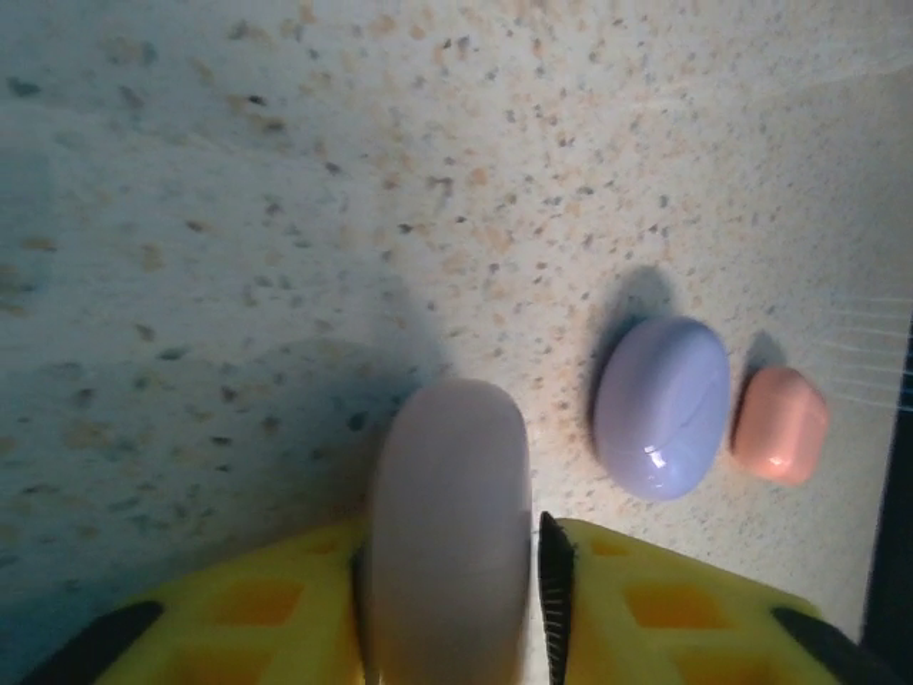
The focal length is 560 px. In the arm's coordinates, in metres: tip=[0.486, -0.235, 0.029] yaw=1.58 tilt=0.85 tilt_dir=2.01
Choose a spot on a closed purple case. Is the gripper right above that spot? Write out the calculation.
Closed purple case: pixel (661, 407)
Going straight down, the gripper lands at: (463, 545)
Offset right in the image ≈ 0.061 m
Offset up in the image ≈ 0.012 m
Image right, in the arm's axes = (cos(yaw), sin(yaw)) = (cos(1.58), sin(1.58)) = (-0.009, 1.000)
Image up, in the arm's axes = (-sin(yaw), cos(yaw)) = (-1.000, -0.009)
Move = offset right · image right + offset up · image up = 0.061 · (-0.009, 1.000) + 0.012 · (-1.000, -0.009) = (-0.013, 0.061) m
Goal = tip + move = (0.486, -0.235) + (-0.013, 0.061) = (0.473, -0.174) m
Distance to move = √((-0.013)² + 0.061²) = 0.062 m
Lined up (within 0.02 m)? 0.062 ≥ 0.02, so no
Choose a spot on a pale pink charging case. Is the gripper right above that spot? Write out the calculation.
Pale pink charging case: pixel (450, 528)
Going straight down, the gripper lands at: (463, 545)
Offset right in the image ≈ -0.017 m
Offset up in the image ≈ 0.014 m
Image right, in the arm's axes = (cos(yaw), sin(yaw)) = (cos(1.58), sin(1.58)) = (-0.009, 1.000)
Image up, in the arm's axes = (-sin(yaw), cos(yaw)) = (-1.000, -0.009)
Move = offset right · image right + offset up · image up = -0.017 · (-0.009, 1.000) + 0.014 · (-1.000, -0.009) = (-0.014, -0.017) m
Goal = tip + move = (0.486, -0.235) + (-0.014, -0.017) = (0.472, -0.252) m
Distance to move = √((-0.014)² + (-0.017)²) = 0.022 m
Lined up (within 0.02 m)? 0.022 ≥ 0.02, so no
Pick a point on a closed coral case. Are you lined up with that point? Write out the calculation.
Closed coral case: pixel (779, 424)
Going straight down, the gripper lands at: (463, 545)
Offset right in the image ≈ 0.162 m
Offset up in the image ≈ -0.014 m (measured parallel to the ground, though from here the point appears above the landing spot)
Image right, in the arm's axes = (cos(yaw), sin(yaw)) = (cos(1.58), sin(1.58)) = (-0.009, 1.000)
Image up, in the arm's axes = (-sin(yaw), cos(yaw)) = (-1.000, -0.009)
Move = offset right · image right + offset up · image up = 0.162 · (-0.009, 1.000) + (-0.014) · (-1.000, -0.009) = (0.013, 0.162) m
Goal = tip + move = (0.486, -0.235) + (0.013, 0.162) = (0.499, -0.073) m
Distance to move = √(0.013² + 0.162²) = 0.163 m
Lined up (within 0.02 m)? 0.163 ≥ 0.02, so no
